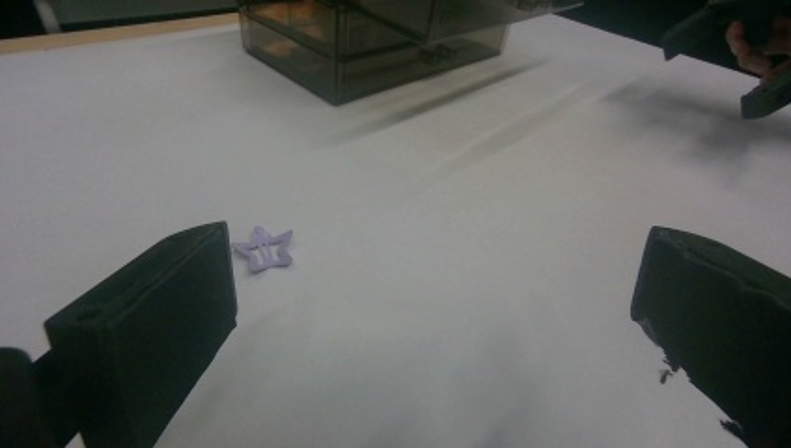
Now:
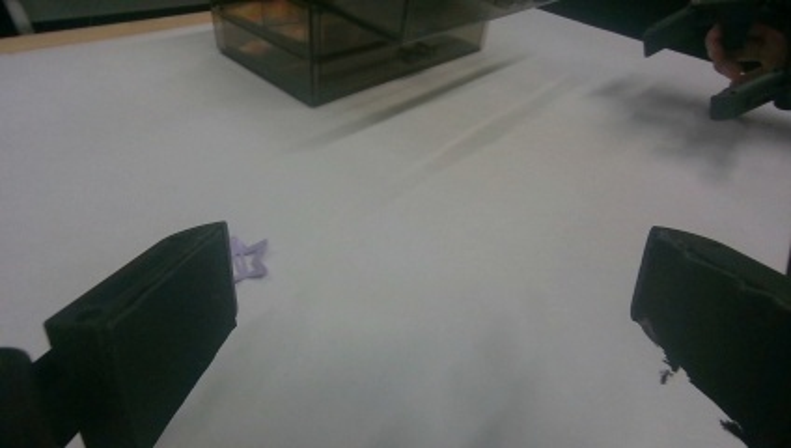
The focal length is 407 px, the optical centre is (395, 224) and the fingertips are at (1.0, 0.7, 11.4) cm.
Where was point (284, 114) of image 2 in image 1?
[306, 113]
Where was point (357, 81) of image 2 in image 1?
[380, 81]
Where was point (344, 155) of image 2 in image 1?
[365, 153]
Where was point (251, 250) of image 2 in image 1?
[277, 240]
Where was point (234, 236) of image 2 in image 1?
[259, 227]
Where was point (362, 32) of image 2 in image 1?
[388, 33]
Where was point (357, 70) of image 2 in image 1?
[380, 70]
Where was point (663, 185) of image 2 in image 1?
[675, 187]
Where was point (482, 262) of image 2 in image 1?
[495, 261]
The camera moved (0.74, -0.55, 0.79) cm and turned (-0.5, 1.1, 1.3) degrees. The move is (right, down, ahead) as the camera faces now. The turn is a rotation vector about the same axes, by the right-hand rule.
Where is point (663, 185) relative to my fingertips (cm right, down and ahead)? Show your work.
Match in image 1: (675, 187)
Lens distortion: small
Corrected for the turn = (675, 187) rotated by (0.5, -1.1, -1.3) degrees = (663, 178)
Shift in y = 178 - 185 = -7 px, too small to triangulate
Depth by eye ≈ 28.0 cm
Right of the camera ≈ 18.6 cm
Down from the camera ≈ -2.7 cm
From the fingertips = (right, down, depth) - fingertips = (18.6, -2.7, 28.0) - (1.0, 0.7, 11.4) = (17.6, -3.4, 16.6) cm
Between the fingers? no
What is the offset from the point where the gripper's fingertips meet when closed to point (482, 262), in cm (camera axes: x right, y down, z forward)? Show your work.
Match in image 1: (495, 261)
Lens distortion: small
Corrected for the turn = (495, 261) rotated by (0.5, -1.1, -1.3) degrees = (487, 255)
Shift in y = 255 - 262 = -7 px, too small to triangulate
Depth by eye ≈ 20.7 cm
Right of the camera = (x - centre x) · depth / focal length = (482 - 395) · 20.7 / 407 = 4.4 cm
Down from the camera = (y - centre y) · depth / focal length = (262 - 224) · 20.7 / 407 = 1.9 cm
From the fingertips = (right, down, depth) - fingertips = (4.4, 1.9, 20.7) - (1.0, 0.7, 11.4) = (3.4, 1.2, 9.3) cm
Between the fingers? no
